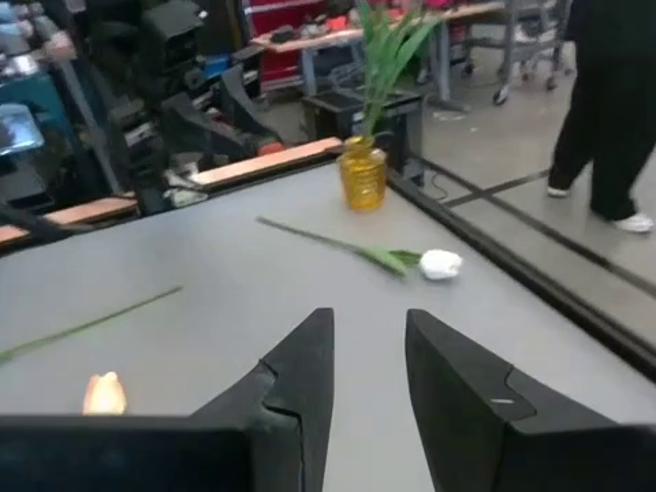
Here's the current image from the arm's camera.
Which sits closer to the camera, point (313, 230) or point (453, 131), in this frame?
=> point (313, 230)
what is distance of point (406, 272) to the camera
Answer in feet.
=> 1.7ft
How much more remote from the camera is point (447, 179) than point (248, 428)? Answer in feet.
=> 8.4ft
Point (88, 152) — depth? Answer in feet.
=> 8.5ft
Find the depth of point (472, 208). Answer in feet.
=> 7.5ft
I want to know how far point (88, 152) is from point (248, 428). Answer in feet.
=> 9.7ft
